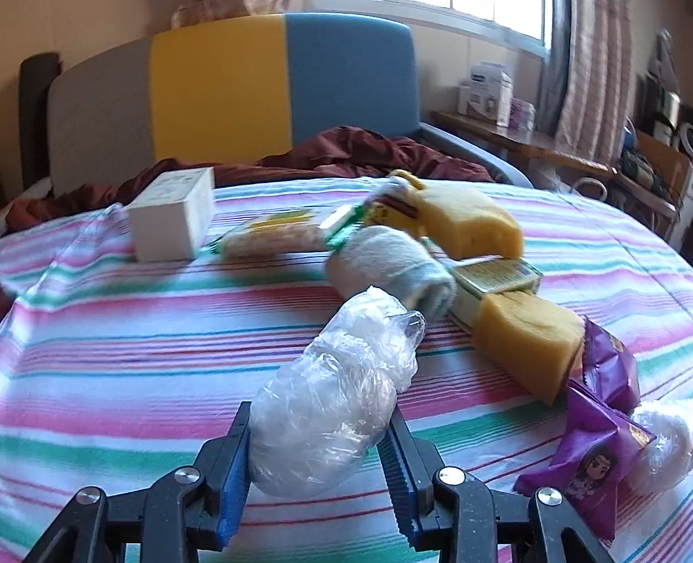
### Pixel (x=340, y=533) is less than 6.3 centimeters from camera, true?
no

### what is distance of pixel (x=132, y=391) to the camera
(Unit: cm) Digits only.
14.0

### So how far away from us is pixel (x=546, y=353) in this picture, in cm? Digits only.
14.2

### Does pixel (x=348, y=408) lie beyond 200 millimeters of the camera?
no

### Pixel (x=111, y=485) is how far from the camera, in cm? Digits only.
9.7

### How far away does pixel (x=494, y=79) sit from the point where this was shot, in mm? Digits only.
970

